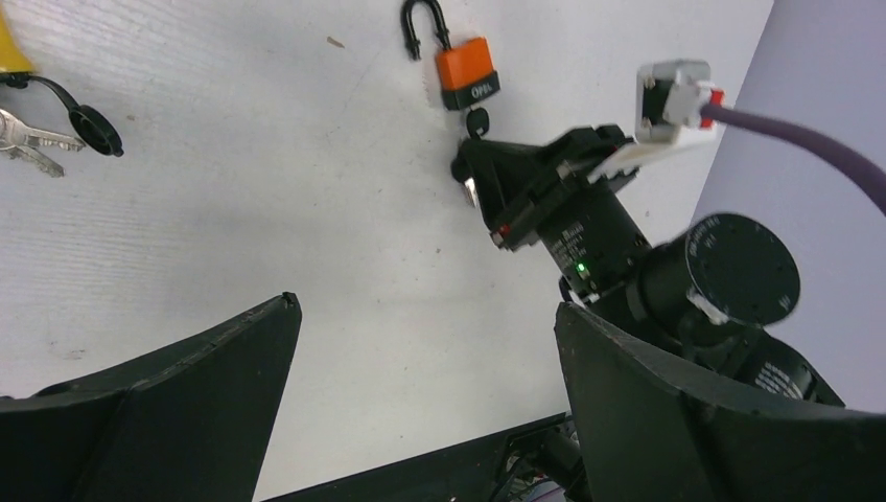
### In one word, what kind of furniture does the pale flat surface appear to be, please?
Table.

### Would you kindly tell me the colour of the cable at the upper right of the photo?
The cable is a dull purple.

### Robot self-check: advance 4 centimetres in gripper direction; still short of the spot located at (x=92, y=128)? (yes/no)
yes

### How far should the hand move laterally to line up with the spot located at (x=92, y=128)?
left: 15.1 centimetres

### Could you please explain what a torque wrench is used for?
A torque wrench is used to tighten a nut or bolt to a specific torque.

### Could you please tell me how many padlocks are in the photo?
Just one padlock.

